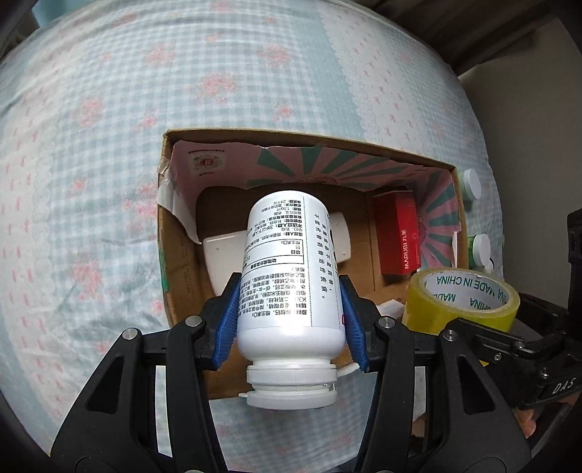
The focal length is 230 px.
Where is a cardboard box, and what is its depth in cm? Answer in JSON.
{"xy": [223, 209], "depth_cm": 21.1}
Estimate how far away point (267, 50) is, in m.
0.252
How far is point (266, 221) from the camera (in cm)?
10.5
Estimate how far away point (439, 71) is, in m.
0.445
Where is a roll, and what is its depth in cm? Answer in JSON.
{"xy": [469, 286], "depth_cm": 14.8}
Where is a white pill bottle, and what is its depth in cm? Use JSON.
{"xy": [290, 329], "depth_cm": 7.4}
